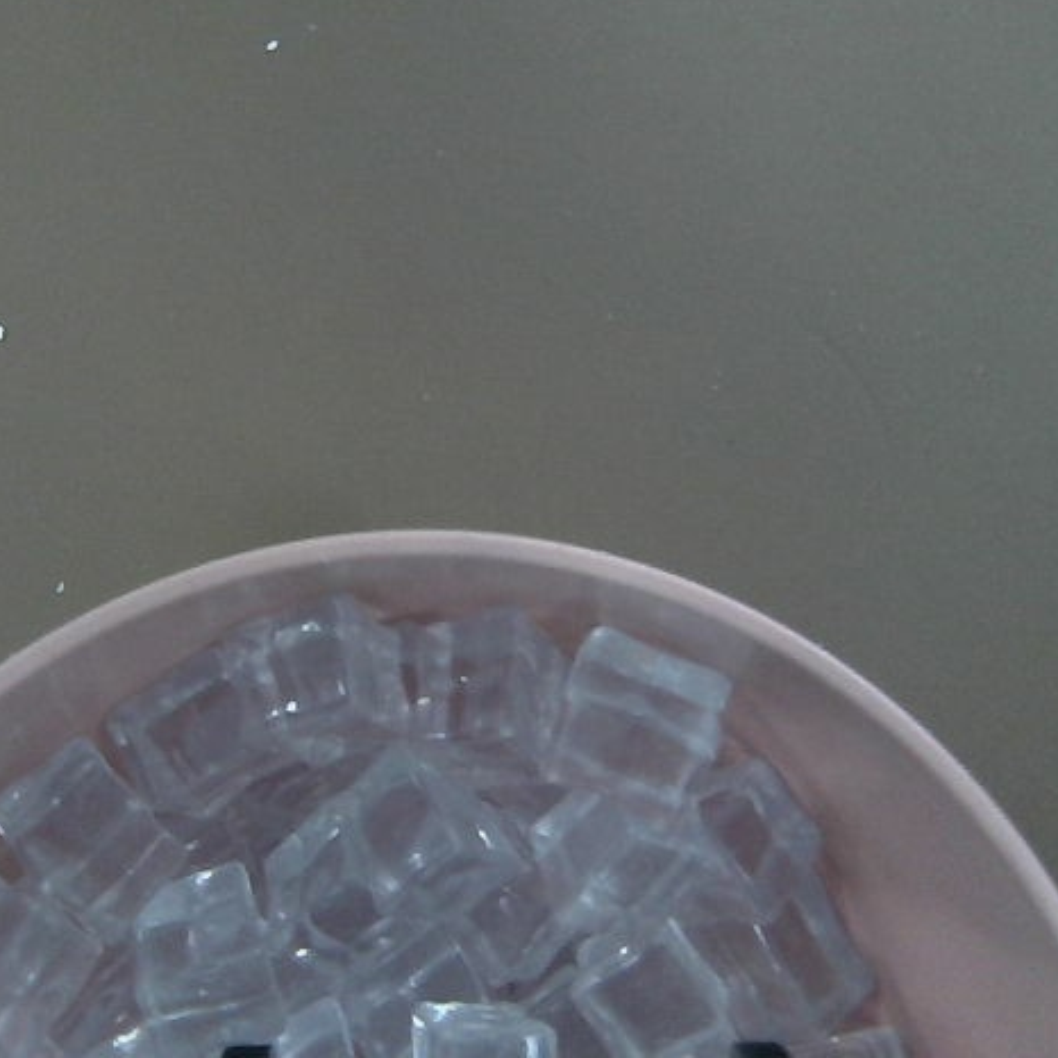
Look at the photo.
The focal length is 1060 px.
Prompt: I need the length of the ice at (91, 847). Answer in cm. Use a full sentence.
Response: Measured end to end, the ice at (91, 847) is approximately 3.0 centimetres.

